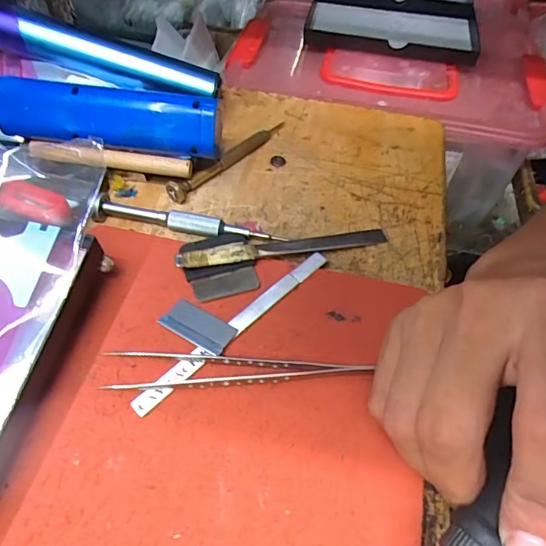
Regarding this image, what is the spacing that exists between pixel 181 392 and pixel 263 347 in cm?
4.4

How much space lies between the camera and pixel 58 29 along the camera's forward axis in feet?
0.93

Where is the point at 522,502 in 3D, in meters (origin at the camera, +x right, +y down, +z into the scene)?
(0.076, 0.070, 0.136)

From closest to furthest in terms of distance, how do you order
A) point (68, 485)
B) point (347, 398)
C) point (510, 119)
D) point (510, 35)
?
1. point (68, 485)
2. point (347, 398)
3. point (510, 119)
4. point (510, 35)

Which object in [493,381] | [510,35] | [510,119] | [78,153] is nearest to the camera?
[493,381]

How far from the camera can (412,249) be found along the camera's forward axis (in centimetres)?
26.9

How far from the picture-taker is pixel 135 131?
0.843 feet

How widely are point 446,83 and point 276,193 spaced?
0.24 meters

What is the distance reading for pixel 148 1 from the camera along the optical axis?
1.954 ft

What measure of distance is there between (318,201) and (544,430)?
0.19m

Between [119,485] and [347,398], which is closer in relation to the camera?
[119,485]

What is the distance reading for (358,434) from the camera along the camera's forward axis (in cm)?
19.8

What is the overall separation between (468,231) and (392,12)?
0.831 ft

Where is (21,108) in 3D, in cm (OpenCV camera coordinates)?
(-14.3, -9.3, 25.3)

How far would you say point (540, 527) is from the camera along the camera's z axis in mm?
133

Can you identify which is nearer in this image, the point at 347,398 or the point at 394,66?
the point at 347,398

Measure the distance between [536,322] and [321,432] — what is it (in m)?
0.10

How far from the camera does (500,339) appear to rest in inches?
6.10

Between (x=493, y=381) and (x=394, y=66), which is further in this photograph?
(x=394, y=66)

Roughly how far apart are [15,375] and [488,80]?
47.5cm

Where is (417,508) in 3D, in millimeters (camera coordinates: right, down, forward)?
(59, 97, 183)

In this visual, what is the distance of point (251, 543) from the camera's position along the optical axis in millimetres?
172

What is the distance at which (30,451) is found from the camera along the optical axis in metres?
0.19
